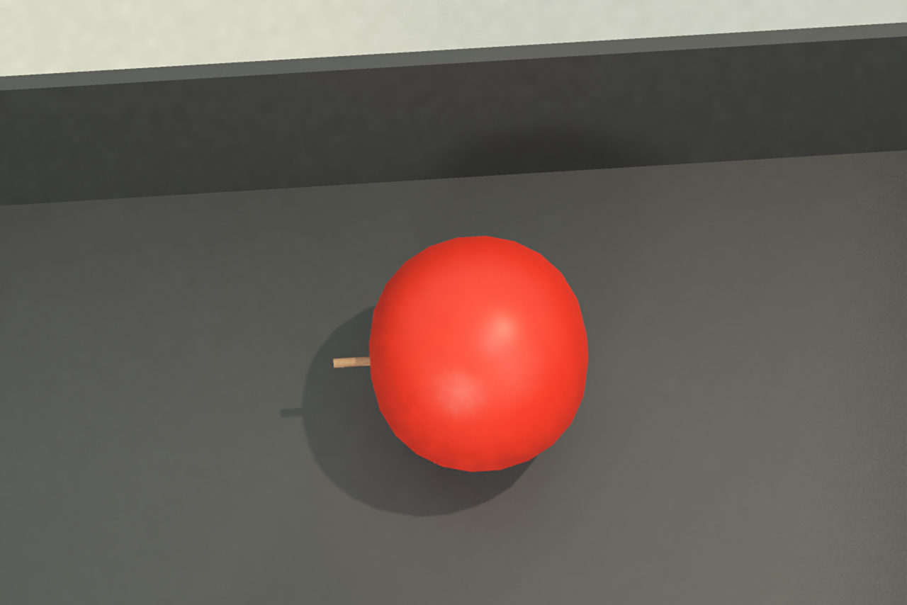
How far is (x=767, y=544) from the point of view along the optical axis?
0.831 m

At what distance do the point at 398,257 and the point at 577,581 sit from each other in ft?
0.369

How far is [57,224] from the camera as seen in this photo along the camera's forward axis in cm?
87.0

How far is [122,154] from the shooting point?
2.781ft

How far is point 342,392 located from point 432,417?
62mm

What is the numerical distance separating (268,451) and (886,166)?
0.672 feet

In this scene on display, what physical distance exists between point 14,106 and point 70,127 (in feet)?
0.066

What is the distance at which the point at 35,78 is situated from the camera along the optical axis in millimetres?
808

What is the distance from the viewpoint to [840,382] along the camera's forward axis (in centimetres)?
85.1

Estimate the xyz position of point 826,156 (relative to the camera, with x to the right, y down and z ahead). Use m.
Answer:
(0.112, -0.044, 0.881)

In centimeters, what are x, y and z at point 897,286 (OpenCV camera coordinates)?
(13.1, -0.5, 86.3)

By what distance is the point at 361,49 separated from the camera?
1.943 m

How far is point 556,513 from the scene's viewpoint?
834mm

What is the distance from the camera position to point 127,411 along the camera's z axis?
2.776 ft

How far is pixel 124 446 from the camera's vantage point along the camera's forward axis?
2.762 feet

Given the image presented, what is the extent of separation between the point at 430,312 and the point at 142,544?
112mm

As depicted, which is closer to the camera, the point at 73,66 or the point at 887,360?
the point at 887,360

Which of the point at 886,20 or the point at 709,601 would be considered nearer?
the point at 709,601

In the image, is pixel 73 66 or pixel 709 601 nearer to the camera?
pixel 709 601

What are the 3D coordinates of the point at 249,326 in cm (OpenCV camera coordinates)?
(-6.0, 0.7, 85.7)

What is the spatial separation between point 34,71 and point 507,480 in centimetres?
115.3
